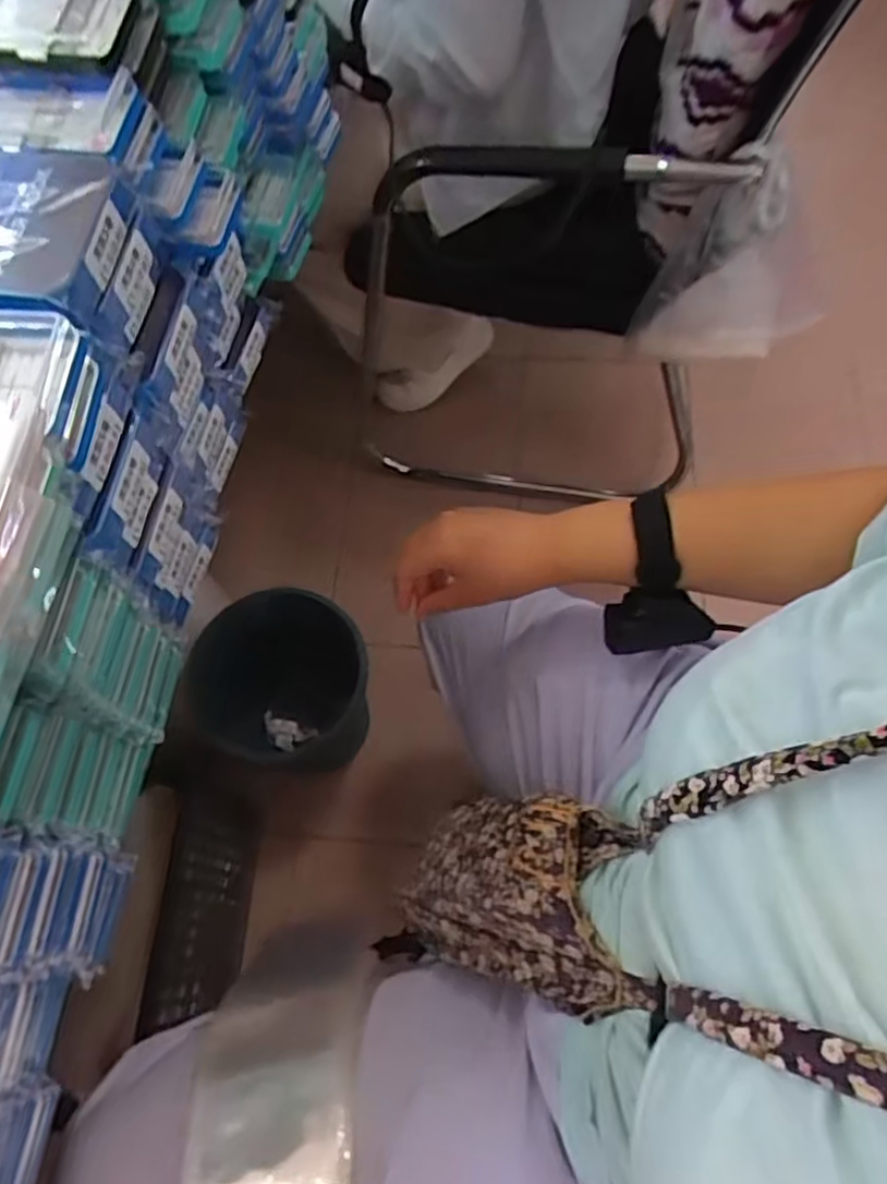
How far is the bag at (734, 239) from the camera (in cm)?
77.8
